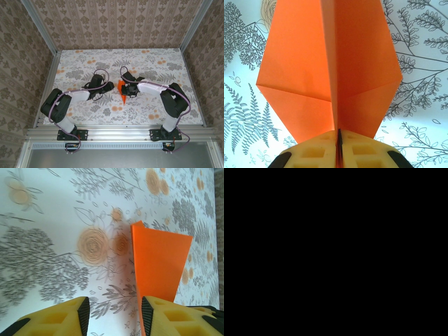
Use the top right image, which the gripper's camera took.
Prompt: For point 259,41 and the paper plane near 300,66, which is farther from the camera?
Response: Point 259,41.

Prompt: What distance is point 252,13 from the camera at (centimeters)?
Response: 12.9 cm.

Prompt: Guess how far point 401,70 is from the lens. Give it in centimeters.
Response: 10.0 cm.

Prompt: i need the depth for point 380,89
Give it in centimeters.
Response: 8.1 cm.

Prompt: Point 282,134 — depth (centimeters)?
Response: 15.0 cm.

